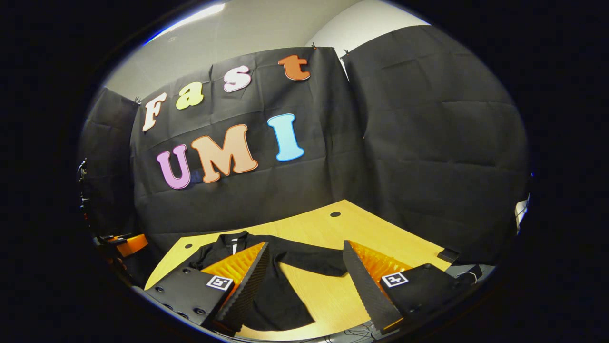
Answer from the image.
- how far is it the desk located at (362, 233) to point (275, 227)
(in cm)
= 42.2
- how far away is the desk located at (362, 233) from the camera in this shot
(in cm)
= 56.2
- What's the camera depth reading for point (247, 168) in cm?
= 84.4
- Which is at a greater distance from the camera, point (201, 233) or point (234, 269)?
= point (201, 233)
